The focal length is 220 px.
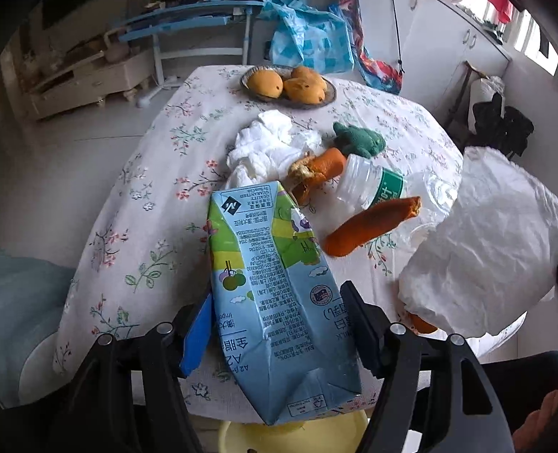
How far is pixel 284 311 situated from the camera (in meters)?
0.096

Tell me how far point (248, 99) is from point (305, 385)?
317 millimetres

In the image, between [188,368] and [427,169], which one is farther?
[427,169]

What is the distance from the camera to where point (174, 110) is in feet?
0.778

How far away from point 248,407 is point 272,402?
0.138ft

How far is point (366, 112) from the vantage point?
30.2cm

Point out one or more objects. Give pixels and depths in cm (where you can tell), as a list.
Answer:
- orange peel (422, 323)
- milk carton (273, 282): 10.3 cm

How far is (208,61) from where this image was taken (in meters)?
1.087

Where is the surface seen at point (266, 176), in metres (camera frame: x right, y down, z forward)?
(-0.010, -0.041, 0.176)

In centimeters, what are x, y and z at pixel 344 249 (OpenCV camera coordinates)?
(4.8, 1.7, 15.6)

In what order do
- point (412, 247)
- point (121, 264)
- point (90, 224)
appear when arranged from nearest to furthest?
point (121, 264) → point (412, 247) → point (90, 224)

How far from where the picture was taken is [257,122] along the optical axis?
0.711 feet

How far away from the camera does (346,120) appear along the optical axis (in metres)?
0.277

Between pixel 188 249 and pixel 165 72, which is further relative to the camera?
pixel 165 72

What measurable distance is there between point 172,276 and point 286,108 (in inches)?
9.84

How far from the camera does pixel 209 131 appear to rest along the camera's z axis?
219 mm

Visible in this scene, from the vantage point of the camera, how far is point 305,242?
0.382ft

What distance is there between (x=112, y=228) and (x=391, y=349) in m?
0.200
